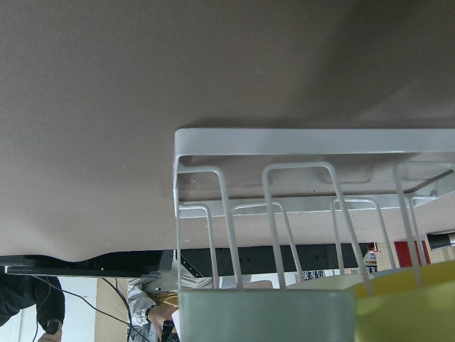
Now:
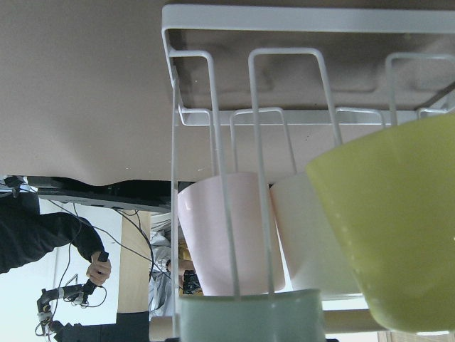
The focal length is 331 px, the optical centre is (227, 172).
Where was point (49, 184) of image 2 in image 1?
[21, 262]
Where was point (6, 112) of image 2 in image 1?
out of view
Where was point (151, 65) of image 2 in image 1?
[148, 172]
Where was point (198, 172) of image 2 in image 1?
[185, 242]
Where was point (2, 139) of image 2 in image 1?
out of view
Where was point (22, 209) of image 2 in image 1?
out of view
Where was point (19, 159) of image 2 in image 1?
out of view
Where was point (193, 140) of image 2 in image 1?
[183, 221]
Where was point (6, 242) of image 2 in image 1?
out of view
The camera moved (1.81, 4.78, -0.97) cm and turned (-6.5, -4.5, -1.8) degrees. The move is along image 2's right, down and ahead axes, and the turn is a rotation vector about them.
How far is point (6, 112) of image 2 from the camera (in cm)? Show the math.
Same point in image 1: out of view, so can't triangulate
Depth ~ 29.4 cm
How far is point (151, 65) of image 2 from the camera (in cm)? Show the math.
Same point in image 1: (148, 172)
Lens distortion: small
Corrected for the turn = (148, 172) rotated by (6.5, 4.5, 1.8) degrees = (175, 133)
Shift in y = 133 - 65 = 68 px
Pixels from centre = 133 - 172 = -39 px
Depth = (focal length * move down - pixels from centre * move ahead) / shift = (331 * 4.78 - (-39) * (-0.97)) / 68 = (1582.18 - 37.83) / 68 = 1544.35 / 68 = 22.7 cm
